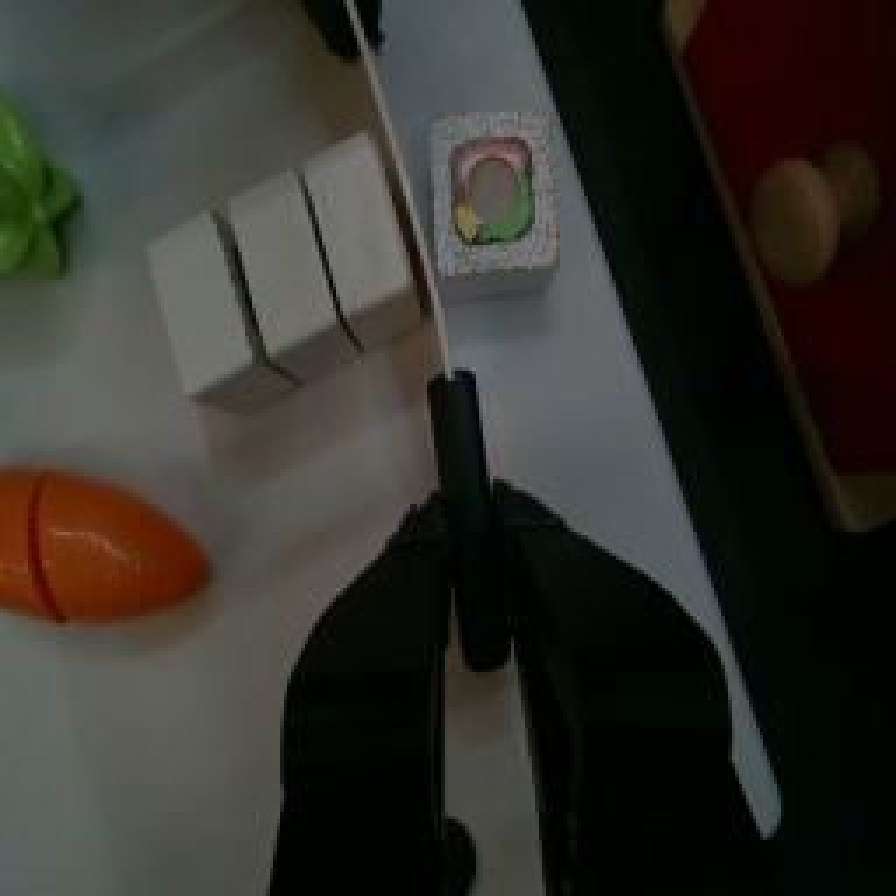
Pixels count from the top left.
(1) Is the roll's width under 2 inches?
Solution: yep
(2) The roll — depth (inches)? Answer in a sentence.
Solution: From the viewpoint of this photo, the roll is 6.3 inches away.
